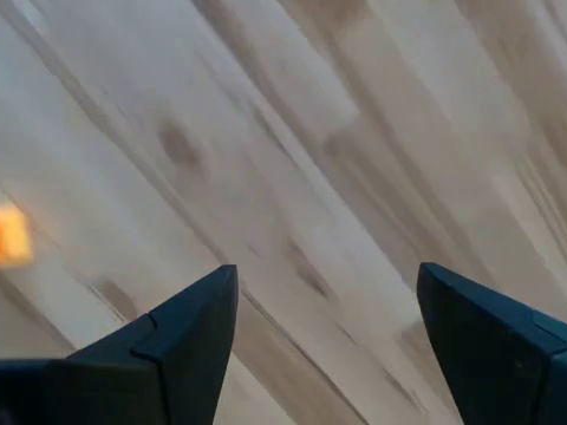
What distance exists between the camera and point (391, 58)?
24.5 cm

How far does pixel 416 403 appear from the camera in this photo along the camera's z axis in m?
0.29

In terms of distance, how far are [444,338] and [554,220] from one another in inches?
9.18

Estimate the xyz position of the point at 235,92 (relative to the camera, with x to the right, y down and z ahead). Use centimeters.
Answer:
(-3.1, -7.8, 25.1)

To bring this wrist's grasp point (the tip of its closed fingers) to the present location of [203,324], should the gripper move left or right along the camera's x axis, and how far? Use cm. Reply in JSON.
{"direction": "left", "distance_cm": 3.0}

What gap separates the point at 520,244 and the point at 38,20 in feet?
1.16

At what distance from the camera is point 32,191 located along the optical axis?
0.27 meters

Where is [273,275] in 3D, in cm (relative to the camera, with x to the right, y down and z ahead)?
(-0.7, 4.5, 27.3)

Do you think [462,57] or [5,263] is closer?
[462,57]

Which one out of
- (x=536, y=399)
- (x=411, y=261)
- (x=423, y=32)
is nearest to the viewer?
(x=536, y=399)

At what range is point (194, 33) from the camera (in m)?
0.24

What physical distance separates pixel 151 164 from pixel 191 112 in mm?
44

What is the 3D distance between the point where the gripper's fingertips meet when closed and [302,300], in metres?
0.17

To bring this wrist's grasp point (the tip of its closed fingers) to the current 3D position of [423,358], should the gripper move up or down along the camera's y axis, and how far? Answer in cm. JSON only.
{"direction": "down", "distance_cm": 9.1}

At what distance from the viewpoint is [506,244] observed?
10.49 inches

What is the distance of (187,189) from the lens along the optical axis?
0.862 feet

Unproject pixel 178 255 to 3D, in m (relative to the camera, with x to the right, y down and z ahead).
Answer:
(-0.073, 0.030, 0.271)

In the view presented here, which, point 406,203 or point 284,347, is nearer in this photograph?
point 406,203

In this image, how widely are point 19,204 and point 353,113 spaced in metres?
0.24

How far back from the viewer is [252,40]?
24.5cm

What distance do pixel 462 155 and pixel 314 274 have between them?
13.0cm

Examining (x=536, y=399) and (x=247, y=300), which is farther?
(x=247, y=300)

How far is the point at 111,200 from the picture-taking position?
0.27 metres

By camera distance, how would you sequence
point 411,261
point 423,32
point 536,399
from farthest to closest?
1. point 411,261
2. point 423,32
3. point 536,399

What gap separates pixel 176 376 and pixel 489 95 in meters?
0.26

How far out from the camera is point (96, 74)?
25.0cm

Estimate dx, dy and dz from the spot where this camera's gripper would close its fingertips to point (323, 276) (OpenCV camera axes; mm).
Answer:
(14, 27, 164)
